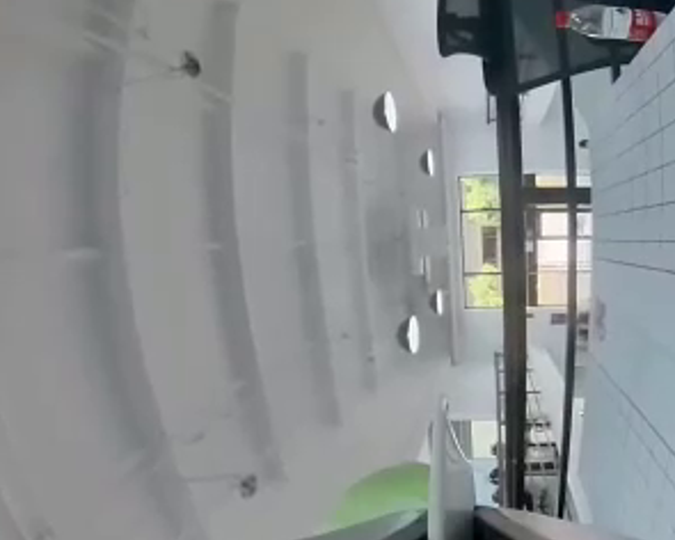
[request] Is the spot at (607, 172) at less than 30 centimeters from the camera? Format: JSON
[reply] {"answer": false}
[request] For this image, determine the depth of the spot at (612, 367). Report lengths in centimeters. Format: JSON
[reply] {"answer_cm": 63.3}
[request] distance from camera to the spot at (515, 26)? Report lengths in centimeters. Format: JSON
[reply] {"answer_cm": 81.9}
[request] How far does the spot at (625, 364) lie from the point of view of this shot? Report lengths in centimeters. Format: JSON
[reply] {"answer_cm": 55.7}
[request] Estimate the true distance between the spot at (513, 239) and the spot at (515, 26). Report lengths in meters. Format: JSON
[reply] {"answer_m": 0.641}
